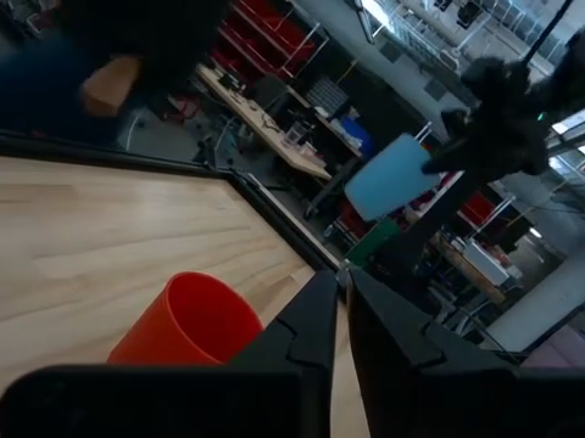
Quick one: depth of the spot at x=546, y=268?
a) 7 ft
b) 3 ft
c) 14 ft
c) 14 ft

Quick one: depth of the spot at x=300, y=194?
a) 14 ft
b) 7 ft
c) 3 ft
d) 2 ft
a) 14 ft

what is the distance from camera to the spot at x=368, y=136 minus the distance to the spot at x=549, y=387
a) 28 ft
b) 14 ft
b) 14 ft

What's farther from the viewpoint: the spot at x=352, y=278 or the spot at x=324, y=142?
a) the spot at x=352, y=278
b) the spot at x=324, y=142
b) the spot at x=324, y=142

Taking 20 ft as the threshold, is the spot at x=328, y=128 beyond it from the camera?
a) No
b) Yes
a) No

